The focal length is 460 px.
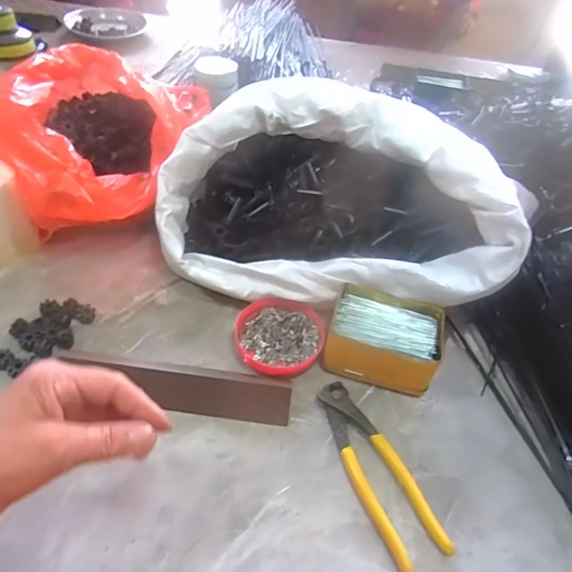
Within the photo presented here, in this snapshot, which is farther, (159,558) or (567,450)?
(567,450)

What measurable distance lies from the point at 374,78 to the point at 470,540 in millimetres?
931

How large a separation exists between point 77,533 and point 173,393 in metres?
0.128

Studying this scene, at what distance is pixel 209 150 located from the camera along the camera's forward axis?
53.8cm

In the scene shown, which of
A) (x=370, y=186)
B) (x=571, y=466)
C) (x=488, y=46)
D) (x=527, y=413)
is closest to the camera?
(x=571, y=466)

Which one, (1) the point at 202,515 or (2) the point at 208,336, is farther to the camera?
(2) the point at 208,336

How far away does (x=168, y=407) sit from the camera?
1.375 feet

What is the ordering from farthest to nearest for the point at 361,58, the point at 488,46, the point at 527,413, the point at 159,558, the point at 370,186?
the point at 488,46, the point at 361,58, the point at 370,186, the point at 527,413, the point at 159,558

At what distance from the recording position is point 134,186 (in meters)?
0.539

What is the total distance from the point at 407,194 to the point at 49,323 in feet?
1.352

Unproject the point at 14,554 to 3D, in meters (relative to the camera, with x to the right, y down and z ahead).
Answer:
(-0.199, 0.197, 0.336)

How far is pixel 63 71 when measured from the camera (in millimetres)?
605

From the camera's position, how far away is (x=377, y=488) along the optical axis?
395 millimetres

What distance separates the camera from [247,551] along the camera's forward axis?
349 millimetres

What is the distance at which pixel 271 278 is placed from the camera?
48.8 cm

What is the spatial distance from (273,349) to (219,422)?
0.092 meters

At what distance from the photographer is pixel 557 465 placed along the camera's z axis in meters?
0.413

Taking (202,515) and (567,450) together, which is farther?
(567,450)

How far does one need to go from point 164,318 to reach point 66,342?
9.8 centimetres

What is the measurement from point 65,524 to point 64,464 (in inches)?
5.00

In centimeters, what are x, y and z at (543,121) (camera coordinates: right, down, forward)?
(37.6, -24.1, 66.6)

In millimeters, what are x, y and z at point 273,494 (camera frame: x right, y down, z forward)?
(-10, 174, 381)

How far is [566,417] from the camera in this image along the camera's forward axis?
0.431 metres
